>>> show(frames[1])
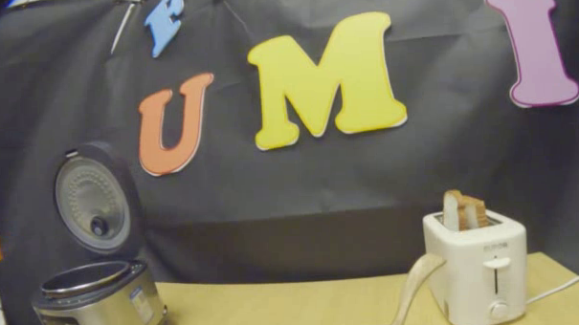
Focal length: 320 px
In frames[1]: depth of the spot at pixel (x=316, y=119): 0.681 m
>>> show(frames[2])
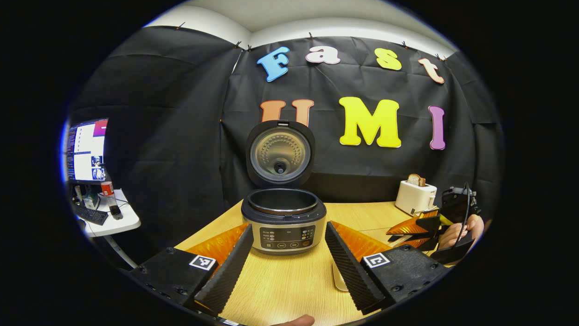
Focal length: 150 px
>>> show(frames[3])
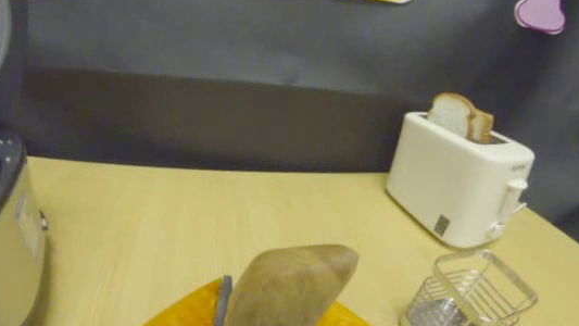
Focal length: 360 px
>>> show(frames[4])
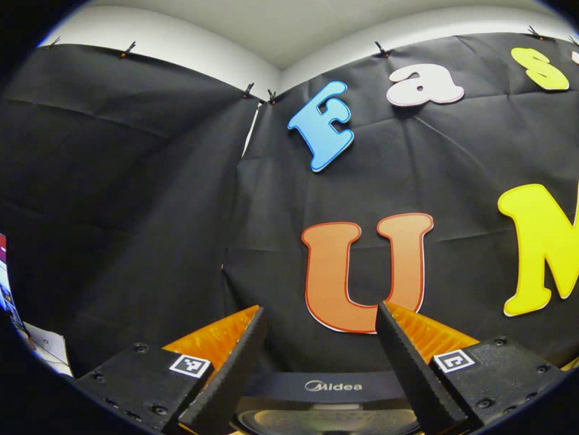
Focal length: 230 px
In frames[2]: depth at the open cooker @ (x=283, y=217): 0.274 m
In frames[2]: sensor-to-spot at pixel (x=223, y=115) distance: 0.820 m
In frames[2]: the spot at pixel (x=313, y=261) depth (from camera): 0.264 m
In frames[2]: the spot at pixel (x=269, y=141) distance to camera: 0.424 m
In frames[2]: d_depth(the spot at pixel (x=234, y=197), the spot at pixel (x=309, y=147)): 0.419 m
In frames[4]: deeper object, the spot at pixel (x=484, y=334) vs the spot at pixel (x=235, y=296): the spot at pixel (x=235, y=296)
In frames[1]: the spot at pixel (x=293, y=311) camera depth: 0.527 m
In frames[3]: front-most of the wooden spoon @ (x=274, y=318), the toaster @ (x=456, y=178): the wooden spoon
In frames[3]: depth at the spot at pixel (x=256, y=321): 0.080 m
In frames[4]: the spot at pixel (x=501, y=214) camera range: 0.278 m
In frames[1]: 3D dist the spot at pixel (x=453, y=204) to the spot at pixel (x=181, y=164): 0.710 m
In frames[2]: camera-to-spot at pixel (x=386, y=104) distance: 0.583 m
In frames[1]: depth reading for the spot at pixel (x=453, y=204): 0.456 m
